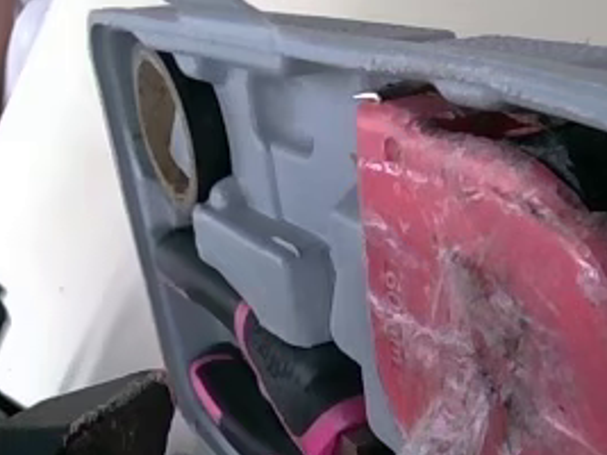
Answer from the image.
Input: Tell me the distance between the camera and the spot at pixel <360, 151>.
[A] 6.4in
[B] 4.5in
Output: B
Input: Tell me the distance between the camera and the spot at pixel <287, 435>.
[A] 7.9in
[B] 12.8in
Output: A
Input: Tell me the distance between the camera and the spot at pixel <544, 135>.
[A] 3.5in
[B] 2.4in
Output: A
Input: Tell me the distance between the camera and the spot at pixel <446, 271>.
[A] 4.0in
[B] 1.9in
Output: A
